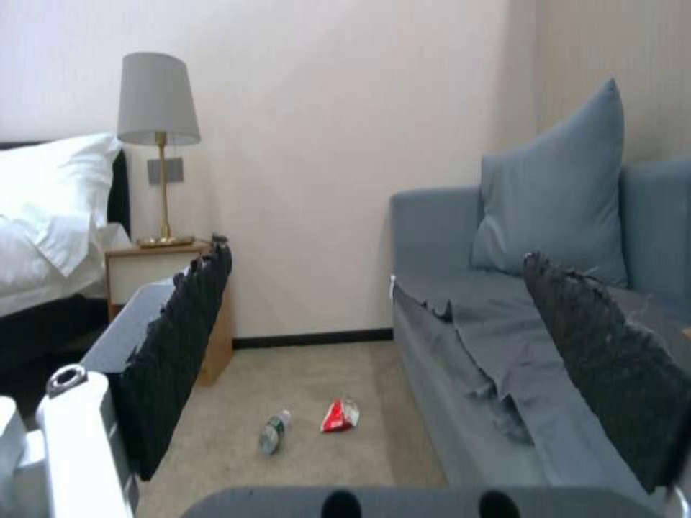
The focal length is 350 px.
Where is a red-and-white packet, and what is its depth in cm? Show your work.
Location: (344, 414)
Opposite edges: (325, 417), (358, 411)
Size in pixels = sqrt((358 - 325)^2 + (417 - 411)^2) = 34 px
Actual size: about 11.3 cm
Depth = focal length * actual size / size in pixels = 350 * 11.3 / 34 = 116.3 cm
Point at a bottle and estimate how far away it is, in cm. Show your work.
Location: (272, 432)
Opposite edges: (263, 452), (283, 409)
Size in pixels = sqrt((283 - 263)^2 + (452 - 409)^2) = 47 px
Actual size: about 14.0 cm
Depth = focal length * actual size / size in pixels = 350 * 14.0 / 47 = 104.3 cm
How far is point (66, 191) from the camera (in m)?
1.47
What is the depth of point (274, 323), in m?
1.82
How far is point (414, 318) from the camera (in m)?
1.07
